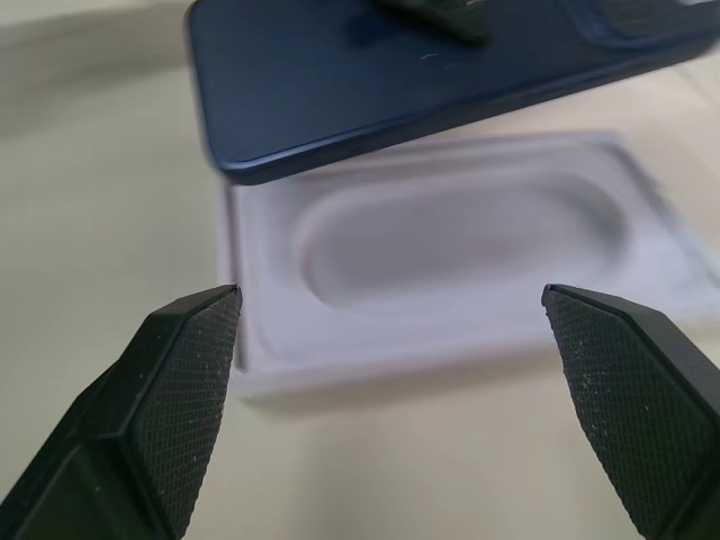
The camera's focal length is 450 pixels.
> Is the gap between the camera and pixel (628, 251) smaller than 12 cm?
no
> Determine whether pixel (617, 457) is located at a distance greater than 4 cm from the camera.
yes
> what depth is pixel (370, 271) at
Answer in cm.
roughly 17.6 cm
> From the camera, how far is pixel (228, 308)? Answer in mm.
roughly 93 mm
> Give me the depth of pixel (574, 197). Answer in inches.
roughly 8.1 in
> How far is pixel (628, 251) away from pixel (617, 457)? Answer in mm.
roughly 142 mm
